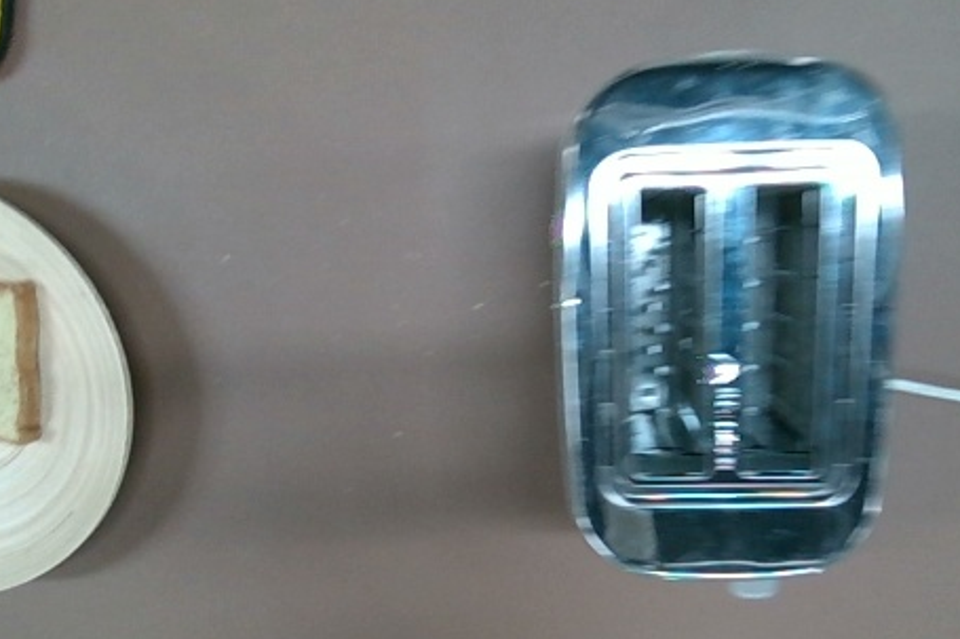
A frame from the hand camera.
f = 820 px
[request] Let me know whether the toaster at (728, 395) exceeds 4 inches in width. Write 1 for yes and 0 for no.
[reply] 1
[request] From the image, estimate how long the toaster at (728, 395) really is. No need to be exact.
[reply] 10 inches
